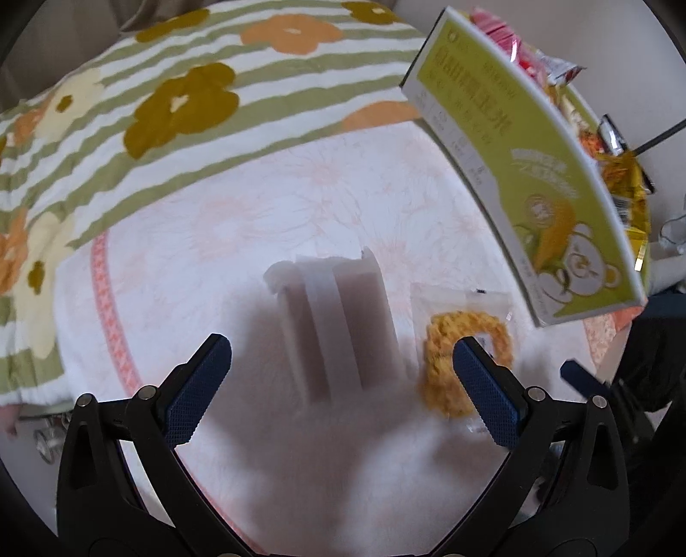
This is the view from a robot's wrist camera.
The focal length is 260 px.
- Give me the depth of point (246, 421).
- 0.148 m
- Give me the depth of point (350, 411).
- 0.165 m
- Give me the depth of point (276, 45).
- 0.516 m
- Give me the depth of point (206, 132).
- 0.407 m
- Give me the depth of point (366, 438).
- 0.161 m
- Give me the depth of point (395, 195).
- 0.225 m
